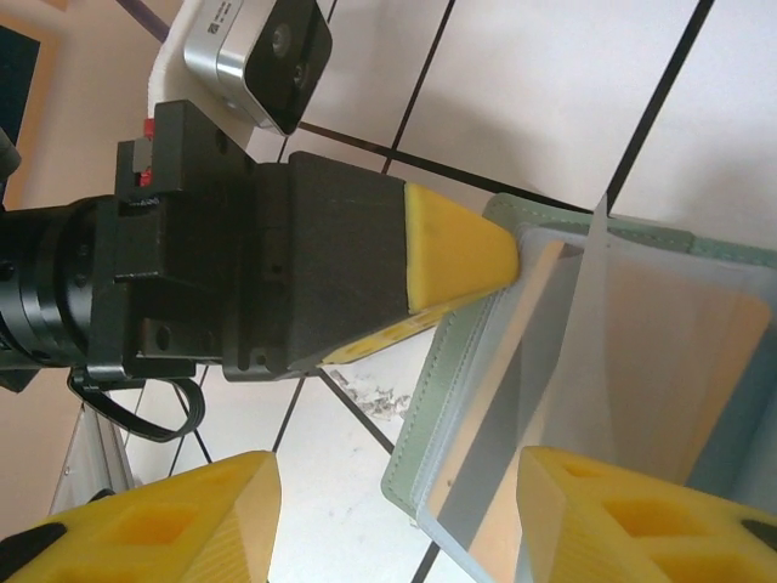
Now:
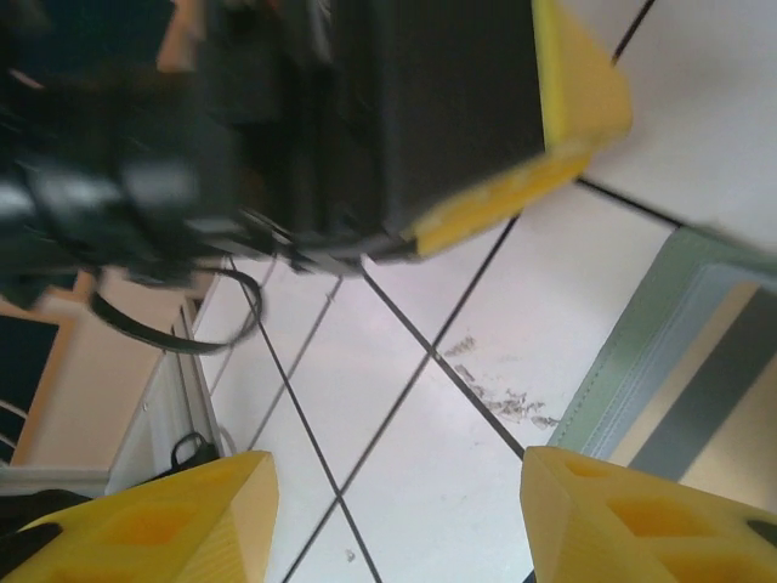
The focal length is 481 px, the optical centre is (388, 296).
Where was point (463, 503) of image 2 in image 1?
[348, 516]
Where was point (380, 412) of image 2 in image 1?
[271, 433]
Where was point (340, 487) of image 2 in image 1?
hidden
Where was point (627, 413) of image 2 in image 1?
[469, 390]
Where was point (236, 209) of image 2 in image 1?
moved
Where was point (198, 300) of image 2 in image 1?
hidden
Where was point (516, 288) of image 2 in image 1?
hidden
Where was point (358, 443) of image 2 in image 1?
hidden
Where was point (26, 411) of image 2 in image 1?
out of view
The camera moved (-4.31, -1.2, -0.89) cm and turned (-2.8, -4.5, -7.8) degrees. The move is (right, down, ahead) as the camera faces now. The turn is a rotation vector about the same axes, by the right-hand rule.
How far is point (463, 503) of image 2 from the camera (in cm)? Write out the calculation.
Same point in image 1: (348, 516)
Lens distortion: small
Corrected for the turn = (348, 516) rotated by (2.8, 4.5, 7.8) degrees = (359, 482)
Parallax in x = 359 - 463 = -104 px
Pixels from centre = 359 - 388 = -29 px
Depth = (focal length * move right - pixels from centre * move ahead) / parallax = (481 * (-4.31) - (-29) * (-0.89)) / (-104) = (-2073.11 - 25.81) / (-104) = -2098.92 / (-104) = 20.2 cm
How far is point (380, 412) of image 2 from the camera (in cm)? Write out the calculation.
Same point in image 1: (271, 433)
Lens distortion: small
Corrected for the turn = (271, 433) rotated by (2.8, 4.5, 7.8) degrees = (296, 392)
Parallax in x = 296 - 380 = -84 px
Pixels from centre = 296 - 388 = -92 px
Depth = (focal length * move right - pixels from centre * move ahead) / parallax = (481 * (-4.31) - (-92) * (-0.89)) / (-84) = (-2073.11 - 81.88) / (-84) = -2154.99 / (-84) = 25.7 cm
